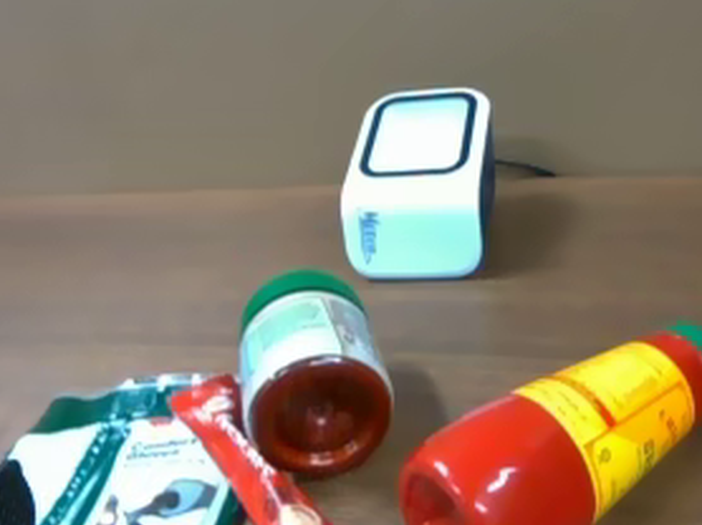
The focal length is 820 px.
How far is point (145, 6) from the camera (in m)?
0.66
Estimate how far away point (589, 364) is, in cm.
33.3
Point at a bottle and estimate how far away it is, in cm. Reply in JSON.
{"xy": [516, 478], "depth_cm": 27.8}
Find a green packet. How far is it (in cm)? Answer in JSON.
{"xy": [127, 483], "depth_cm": 36.2}
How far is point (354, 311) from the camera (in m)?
0.39
